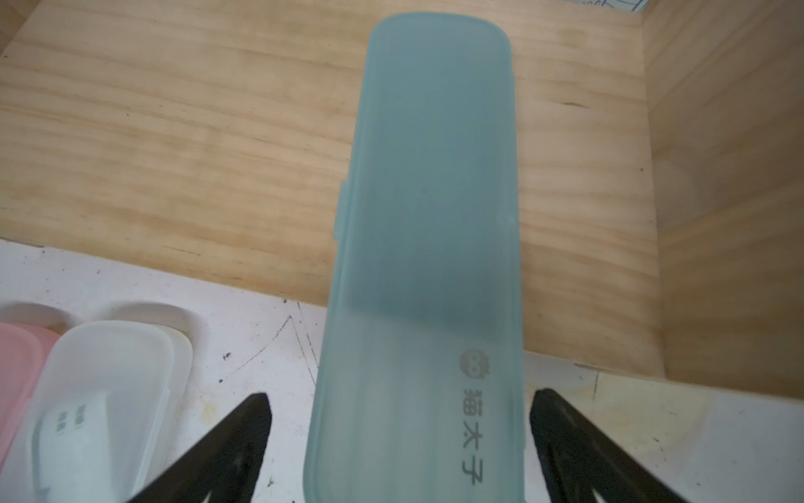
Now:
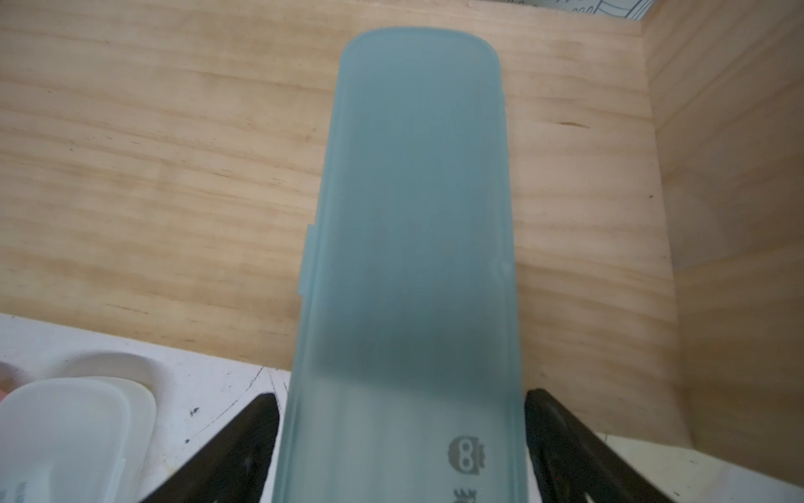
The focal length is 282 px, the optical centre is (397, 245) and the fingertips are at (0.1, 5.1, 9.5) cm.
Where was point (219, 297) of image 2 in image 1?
[261, 243]
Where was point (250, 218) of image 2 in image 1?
[286, 178]
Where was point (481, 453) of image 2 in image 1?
[486, 363]
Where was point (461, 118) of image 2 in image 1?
[474, 94]
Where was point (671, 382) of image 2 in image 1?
[651, 325]
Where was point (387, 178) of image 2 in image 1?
[409, 143]
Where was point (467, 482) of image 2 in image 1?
[475, 384]
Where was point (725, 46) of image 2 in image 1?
[709, 35]
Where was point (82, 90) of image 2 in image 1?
[134, 62]
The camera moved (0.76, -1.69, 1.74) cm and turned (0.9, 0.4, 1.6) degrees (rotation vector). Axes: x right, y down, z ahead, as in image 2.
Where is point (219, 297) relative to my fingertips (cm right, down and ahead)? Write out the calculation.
In image 1: (261, 243)
Lens distortion: small
Corrected for the turn = (261, 243) rotated by (-0.9, -0.4, -1.6) degrees = (259, 251)
Parallax in y = 251 - 297 = -46 px
Pixels from centre = 251 - 245 = 6 px
Depth = (focal length * move down - pixels from centre * move ahead) / parallax = (282 * (-1.69) - 6 * 1.74) / (-46) = (-476.58 - 10.44) / (-46) = -487.02 / (-46) = 10.6 cm
Right of the camera ≈ -6.7 cm
Down from the camera ≈ 1.8 cm
From the fingertips = (right, down, depth) - fingertips = (-6.7, 1.8, 10.6) - (0.1, 5.1, 9.5) = (-6.8, -3.3, 1.1) cm
Between the fingers? no
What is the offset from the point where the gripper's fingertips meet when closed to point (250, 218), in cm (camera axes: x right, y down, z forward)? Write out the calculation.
In image 1: (286, 178)
Lens distortion: small
Corrected for the turn = (286, 178) rotated by (-0.9, -0.4, -1.6) degrees = (282, 186)
Parallax in x = 282 - 250 = 32 px
Pixels from centre = 282 - 397 = -115 px
Depth = (focal length * move right - pixels from centre * move ahead) / parallax = (282 * 0.76 - (-115) * 1.74) / 32 = (214.32 - (-200.1)) / 32 = 414.42 / 32 = 13.0 cm
Right of the camera = (x - centre x) * depth / focal length = (250 - 397) * 13.0 / 282 = -6.8 cm
Down from the camera = (y - centre y) * depth / focal length = (218 - 245) * 13.0 / 282 = -1.2 cm
From the fingertips = (right, down, depth) - fingertips = (-6.8, -1.2, 13.0) - (0.1, 5.1, 9.5) = (-6.9, -6.3, 3.5) cm
Between the fingers? no
